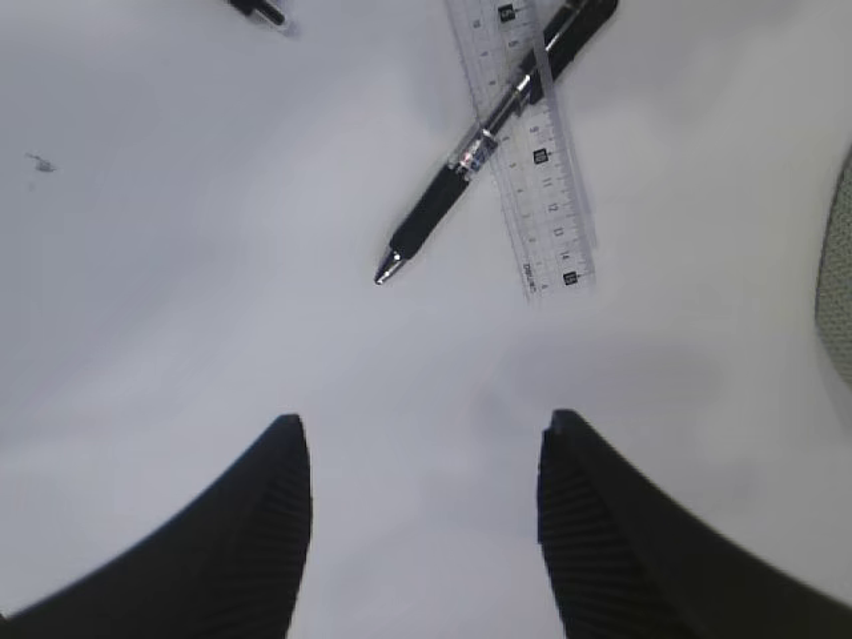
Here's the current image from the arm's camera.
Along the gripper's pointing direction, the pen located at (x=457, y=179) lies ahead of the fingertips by 142 mm.
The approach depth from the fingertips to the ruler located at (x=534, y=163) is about 143 mm.
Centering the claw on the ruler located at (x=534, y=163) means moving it 45 mm right and 16 mm up.
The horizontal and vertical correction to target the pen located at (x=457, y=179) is 16 mm right and 11 mm up.
